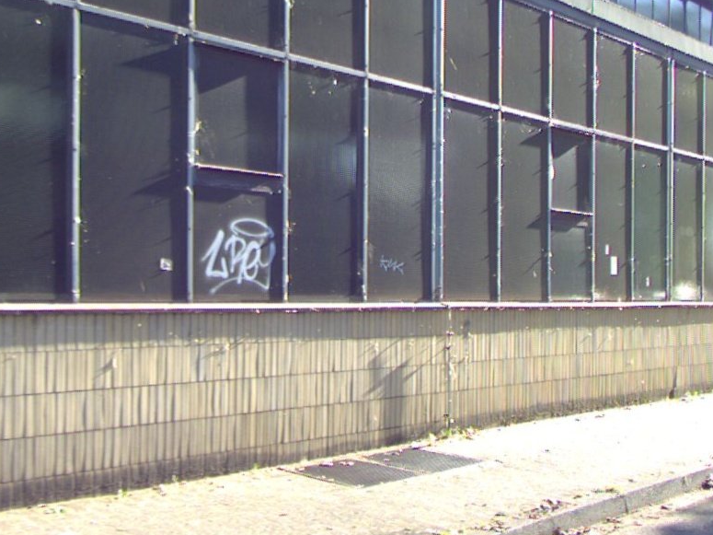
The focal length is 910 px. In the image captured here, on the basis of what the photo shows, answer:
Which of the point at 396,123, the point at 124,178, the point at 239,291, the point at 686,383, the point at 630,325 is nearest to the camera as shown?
the point at 124,178

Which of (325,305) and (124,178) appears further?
(325,305)

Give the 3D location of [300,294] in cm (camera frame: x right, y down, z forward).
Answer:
(-47, 21, 746)

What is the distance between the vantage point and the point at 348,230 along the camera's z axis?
7.85 m

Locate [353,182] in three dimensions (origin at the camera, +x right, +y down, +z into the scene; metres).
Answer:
(-0.04, -0.70, 7.93)

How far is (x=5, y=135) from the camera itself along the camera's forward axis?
545cm

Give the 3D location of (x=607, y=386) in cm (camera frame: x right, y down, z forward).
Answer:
(281, 132, 1102)

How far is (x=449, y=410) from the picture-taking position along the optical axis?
875cm

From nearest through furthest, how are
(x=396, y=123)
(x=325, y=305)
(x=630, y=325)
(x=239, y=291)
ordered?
(x=239, y=291)
(x=325, y=305)
(x=396, y=123)
(x=630, y=325)

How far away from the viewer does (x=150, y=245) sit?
20.8ft

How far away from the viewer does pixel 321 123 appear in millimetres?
7651

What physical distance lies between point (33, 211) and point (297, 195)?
2.39 m

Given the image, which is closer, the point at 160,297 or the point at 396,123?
the point at 160,297

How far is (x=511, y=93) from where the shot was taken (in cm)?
986

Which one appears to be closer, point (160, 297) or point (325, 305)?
point (160, 297)

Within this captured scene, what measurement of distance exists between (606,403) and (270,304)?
5443 mm

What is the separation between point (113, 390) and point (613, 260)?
23.4ft

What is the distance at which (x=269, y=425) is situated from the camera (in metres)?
7.00

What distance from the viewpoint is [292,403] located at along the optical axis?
7.20m

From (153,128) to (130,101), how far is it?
0.27m

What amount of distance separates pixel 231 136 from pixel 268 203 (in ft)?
2.00

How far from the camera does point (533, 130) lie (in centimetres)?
1010

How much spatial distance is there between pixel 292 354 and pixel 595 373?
16.0 ft
